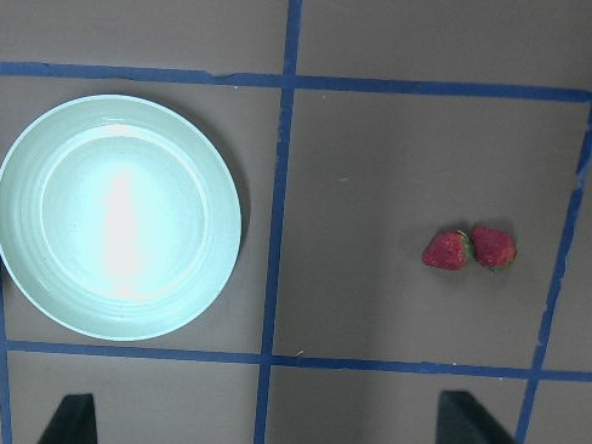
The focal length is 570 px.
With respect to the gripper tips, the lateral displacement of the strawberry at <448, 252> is 6.3 inches to the right.
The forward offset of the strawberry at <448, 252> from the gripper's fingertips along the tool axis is 11.7 inches.
